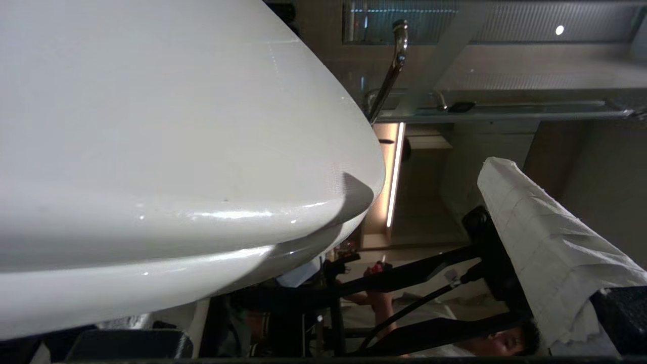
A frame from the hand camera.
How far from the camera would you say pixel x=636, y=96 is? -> 118.5 cm.
